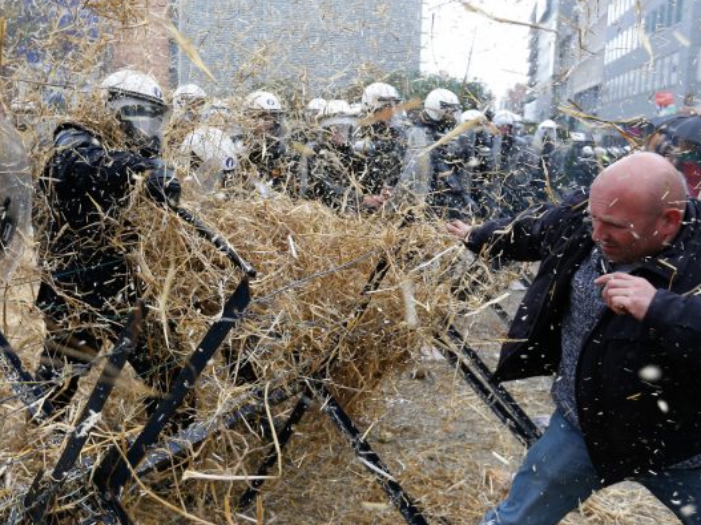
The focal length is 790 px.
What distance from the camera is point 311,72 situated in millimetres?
5160

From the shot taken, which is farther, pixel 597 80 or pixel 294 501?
pixel 597 80

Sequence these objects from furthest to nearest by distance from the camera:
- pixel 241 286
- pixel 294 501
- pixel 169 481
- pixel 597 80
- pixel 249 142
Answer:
pixel 597 80 → pixel 249 142 → pixel 294 501 → pixel 169 481 → pixel 241 286

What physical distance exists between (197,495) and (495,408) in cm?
129

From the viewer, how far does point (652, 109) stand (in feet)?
29.1

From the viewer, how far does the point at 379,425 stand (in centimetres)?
454

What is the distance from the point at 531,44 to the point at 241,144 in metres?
2.14

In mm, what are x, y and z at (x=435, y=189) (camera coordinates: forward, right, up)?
(5736, 621, 534)

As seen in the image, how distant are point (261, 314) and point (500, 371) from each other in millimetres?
888

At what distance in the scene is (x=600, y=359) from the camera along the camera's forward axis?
2.36 metres

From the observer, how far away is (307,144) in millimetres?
5234

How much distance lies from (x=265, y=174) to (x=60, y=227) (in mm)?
1234

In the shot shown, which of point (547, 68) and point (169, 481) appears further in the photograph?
point (547, 68)

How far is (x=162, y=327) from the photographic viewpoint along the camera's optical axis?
2.81m

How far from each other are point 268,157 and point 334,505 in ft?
6.95

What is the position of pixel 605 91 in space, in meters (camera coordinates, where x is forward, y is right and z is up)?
(6.19, 2.01, 1.35)

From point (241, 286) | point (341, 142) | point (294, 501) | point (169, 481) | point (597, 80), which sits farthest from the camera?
point (597, 80)

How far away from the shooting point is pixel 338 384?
306 cm

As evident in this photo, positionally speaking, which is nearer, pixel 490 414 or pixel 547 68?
pixel 490 414

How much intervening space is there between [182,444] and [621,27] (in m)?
3.12

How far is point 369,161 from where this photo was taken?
208 inches

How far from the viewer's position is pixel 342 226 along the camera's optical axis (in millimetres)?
3461

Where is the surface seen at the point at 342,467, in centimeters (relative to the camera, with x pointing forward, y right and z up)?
(380, -4, -99)
